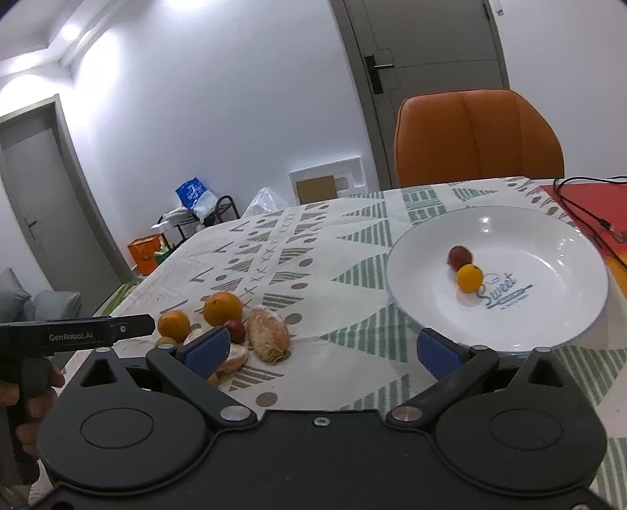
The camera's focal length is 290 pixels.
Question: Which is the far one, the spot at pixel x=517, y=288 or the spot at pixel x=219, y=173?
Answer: spot at pixel x=219, y=173

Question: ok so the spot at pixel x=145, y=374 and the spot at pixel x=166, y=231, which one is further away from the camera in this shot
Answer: spot at pixel x=166, y=231

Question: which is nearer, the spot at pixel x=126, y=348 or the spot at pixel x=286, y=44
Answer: spot at pixel x=126, y=348

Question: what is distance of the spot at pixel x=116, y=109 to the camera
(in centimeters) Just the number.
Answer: 170

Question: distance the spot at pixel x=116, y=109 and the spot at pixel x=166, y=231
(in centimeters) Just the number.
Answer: 115

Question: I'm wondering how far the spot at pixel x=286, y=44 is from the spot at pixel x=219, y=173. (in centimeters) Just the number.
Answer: 96

